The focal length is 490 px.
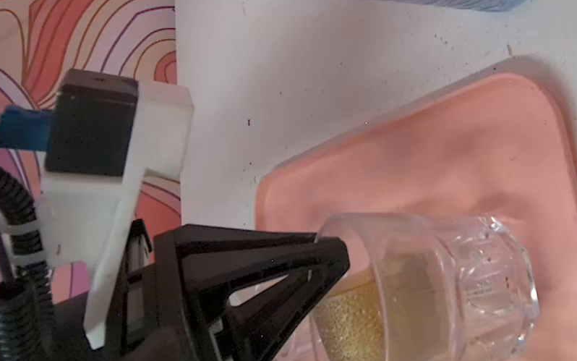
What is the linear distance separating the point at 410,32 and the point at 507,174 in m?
0.12

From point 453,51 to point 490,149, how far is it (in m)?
0.07

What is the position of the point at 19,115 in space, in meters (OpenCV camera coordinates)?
(-0.093, -0.025, 0.202)

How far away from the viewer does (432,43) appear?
306mm

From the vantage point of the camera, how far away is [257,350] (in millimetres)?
255

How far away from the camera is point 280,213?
0.52 m

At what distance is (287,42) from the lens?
0.51m

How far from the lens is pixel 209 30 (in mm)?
736

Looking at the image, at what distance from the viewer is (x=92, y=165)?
0.20 m

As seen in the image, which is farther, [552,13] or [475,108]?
[475,108]

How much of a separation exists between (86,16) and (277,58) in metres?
0.52

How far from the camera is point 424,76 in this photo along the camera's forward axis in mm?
316

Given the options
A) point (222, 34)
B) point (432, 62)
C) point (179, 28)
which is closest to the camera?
point (432, 62)

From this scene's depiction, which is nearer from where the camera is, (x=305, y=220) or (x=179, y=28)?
(x=305, y=220)

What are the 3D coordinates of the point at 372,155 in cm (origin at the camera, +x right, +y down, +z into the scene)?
(6.4, -1.8, 37.1)

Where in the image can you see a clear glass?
(431, 306)

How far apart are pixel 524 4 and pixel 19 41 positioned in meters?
0.84

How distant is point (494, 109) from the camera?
258 mm
